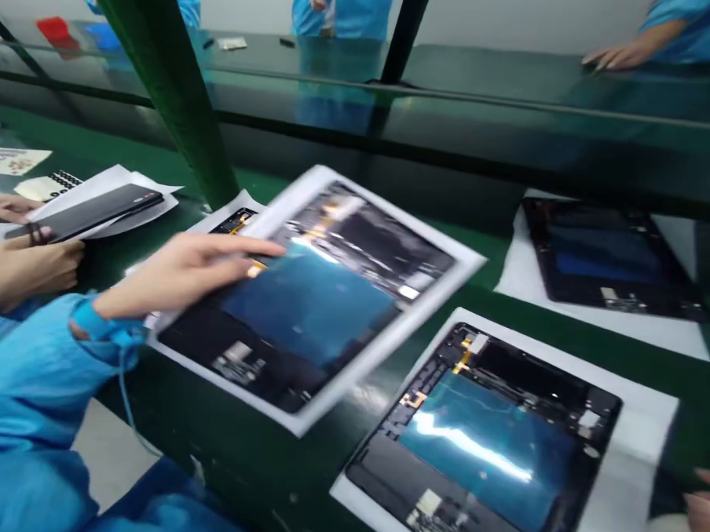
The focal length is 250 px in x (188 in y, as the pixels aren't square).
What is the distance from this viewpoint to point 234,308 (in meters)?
0.202

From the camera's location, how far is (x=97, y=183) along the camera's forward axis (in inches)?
13.97

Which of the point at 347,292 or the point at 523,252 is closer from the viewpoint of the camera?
the point at 347,292

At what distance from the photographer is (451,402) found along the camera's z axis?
295 mm

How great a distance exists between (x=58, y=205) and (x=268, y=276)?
466mm

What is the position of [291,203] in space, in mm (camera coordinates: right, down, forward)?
(-53, -71, 212)

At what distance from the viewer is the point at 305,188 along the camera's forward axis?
217 millimetres

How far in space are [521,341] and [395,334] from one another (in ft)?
0.574

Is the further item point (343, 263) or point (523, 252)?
point (523, 252)

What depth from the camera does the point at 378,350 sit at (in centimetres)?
24.5

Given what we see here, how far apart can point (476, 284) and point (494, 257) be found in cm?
7.9

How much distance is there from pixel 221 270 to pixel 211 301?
52mm

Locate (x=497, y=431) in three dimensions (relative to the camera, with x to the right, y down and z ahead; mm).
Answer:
(128, 208, 286)

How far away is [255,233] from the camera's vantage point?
0.659ft

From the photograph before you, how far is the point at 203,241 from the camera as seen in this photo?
0.161 m

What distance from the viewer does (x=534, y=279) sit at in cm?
42.0

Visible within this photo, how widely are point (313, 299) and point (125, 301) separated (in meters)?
0.147

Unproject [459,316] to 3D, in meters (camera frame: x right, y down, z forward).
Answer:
(0.117, 0.081, 0.353)

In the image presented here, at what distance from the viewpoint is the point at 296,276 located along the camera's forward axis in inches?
8.63

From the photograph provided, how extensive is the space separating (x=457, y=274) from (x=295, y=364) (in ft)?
0.605
